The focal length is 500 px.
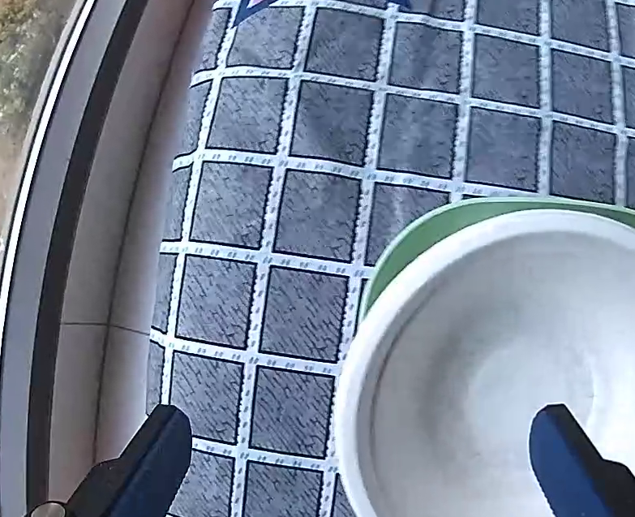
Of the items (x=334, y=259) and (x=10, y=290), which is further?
(x=10, y=290)

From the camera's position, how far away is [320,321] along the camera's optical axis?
0.640 ft

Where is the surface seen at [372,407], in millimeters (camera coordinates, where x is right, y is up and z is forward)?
(15, -42, 135)

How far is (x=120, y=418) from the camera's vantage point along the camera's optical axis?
0.76 meters

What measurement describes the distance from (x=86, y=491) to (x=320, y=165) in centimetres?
15.5

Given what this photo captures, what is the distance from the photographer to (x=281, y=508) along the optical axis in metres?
0.19

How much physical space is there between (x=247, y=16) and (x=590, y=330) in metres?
0.20

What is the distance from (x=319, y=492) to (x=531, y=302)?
112mm

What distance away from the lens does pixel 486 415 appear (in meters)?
0.16

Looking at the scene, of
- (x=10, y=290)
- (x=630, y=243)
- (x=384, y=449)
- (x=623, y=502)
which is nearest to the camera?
(x=623, y=502)

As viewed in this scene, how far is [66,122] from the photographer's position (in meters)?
0.67

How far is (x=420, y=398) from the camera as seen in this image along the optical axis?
0.16m

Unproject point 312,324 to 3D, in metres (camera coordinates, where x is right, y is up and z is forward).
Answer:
(-0.002, -0.026, 0.195)

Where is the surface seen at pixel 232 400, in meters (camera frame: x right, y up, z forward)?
(-0.035, -0.057, 0.196)

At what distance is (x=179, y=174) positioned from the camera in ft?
0.72

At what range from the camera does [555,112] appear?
0.609 ft

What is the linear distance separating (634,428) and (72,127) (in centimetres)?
75.7

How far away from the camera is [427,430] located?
0.511 ft

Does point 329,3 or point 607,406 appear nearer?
point 607,406

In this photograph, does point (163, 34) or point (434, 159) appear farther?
point (163, 34)

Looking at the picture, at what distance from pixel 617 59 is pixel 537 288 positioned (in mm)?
123

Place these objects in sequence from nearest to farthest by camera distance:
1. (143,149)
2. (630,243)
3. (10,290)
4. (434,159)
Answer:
(630,243)
(434,159)
(10,290)
(143,149)
